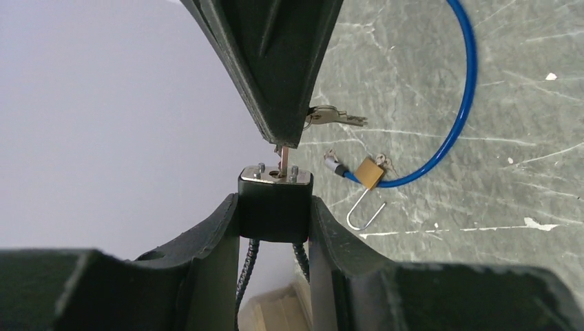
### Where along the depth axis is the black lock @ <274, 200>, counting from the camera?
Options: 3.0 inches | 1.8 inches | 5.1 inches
5.1 inches

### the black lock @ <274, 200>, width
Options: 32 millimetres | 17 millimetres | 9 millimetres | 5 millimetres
32 millimetres

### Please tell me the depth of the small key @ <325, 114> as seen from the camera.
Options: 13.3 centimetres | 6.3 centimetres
13.3 centimetres

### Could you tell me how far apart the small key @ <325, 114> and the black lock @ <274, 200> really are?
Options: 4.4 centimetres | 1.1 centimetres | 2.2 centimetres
4.4 centimetres

